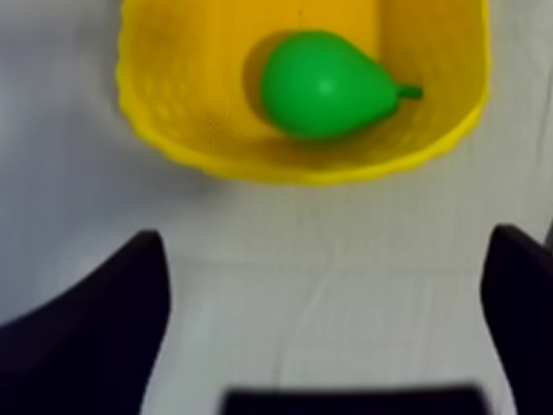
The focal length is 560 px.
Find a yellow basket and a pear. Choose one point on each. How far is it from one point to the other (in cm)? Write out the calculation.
Yellow basket: at (144, 44), depth ≈ 28.3 cm
Pear: at (327, 84), depth ≈ 32.9 cm
Gap across the image ≈ 9.8 cm
Depth gap = 32.9 - 28.3 = 4.6 cm
Distance = √(gap across the image² + depth gap²) = √(9.8² + 4.6²) = 10.8 cm
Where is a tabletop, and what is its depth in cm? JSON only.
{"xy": [5, 203], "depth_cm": 37.1}
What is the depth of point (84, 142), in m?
0.38
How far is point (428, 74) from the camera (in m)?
0.33
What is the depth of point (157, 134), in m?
0.26
